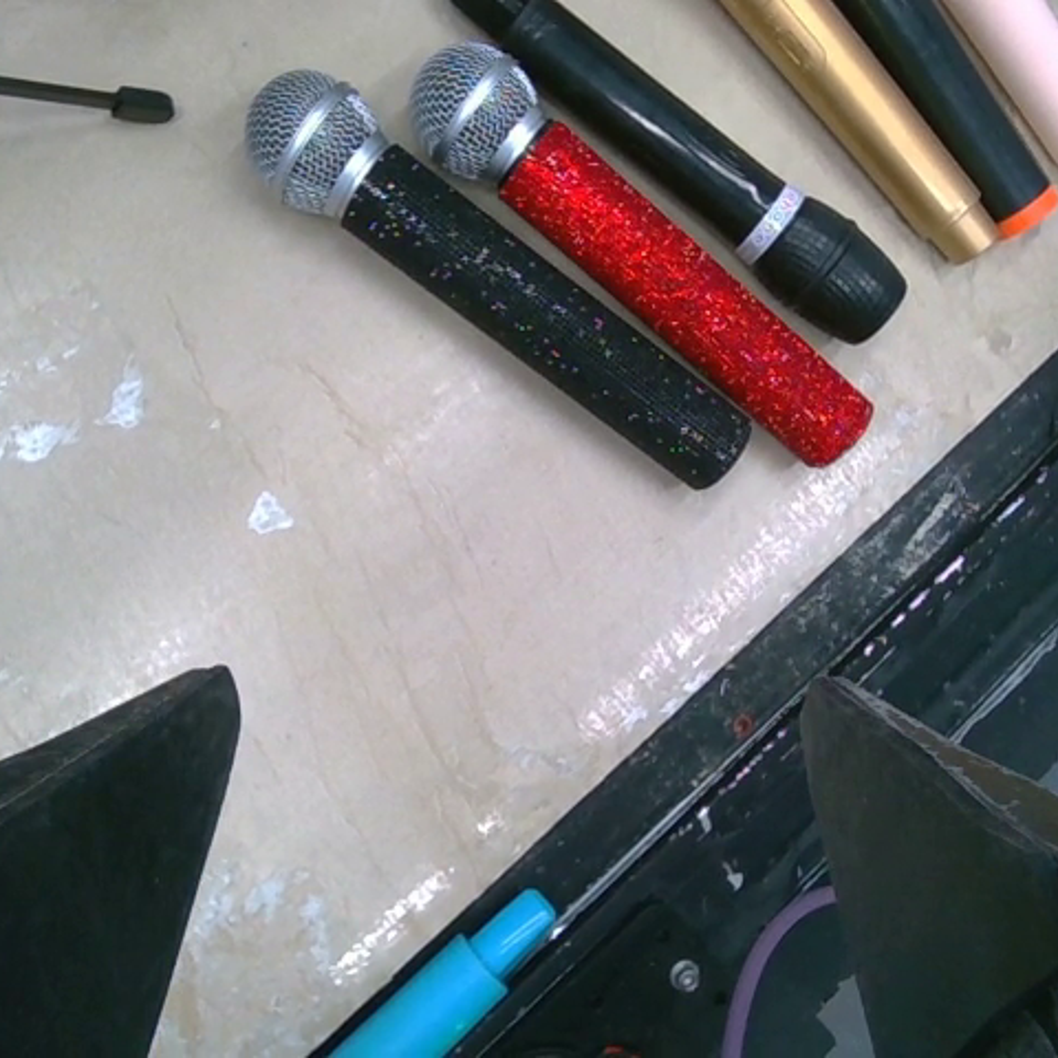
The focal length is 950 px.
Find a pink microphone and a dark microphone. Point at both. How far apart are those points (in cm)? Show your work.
Pink microphone: pixel (1043, 71), depth ≈ 44.0 cm
Dark microphone: pixel (349, 177), depth ≈ 35.4 cm
Gap in the image plane ≈ 31.5 cm
Depth gap = 44.0 - 35.4 = 8.6 cm
Distance = √(gap in the image plane² + depth gap²) = √(31.5² + 8.6²) = 32.7 cm
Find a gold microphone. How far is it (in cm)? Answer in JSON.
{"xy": [810, 42], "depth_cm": 41.3}
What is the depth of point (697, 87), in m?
0.43
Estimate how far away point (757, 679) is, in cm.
43.7
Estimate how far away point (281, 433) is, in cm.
38.8
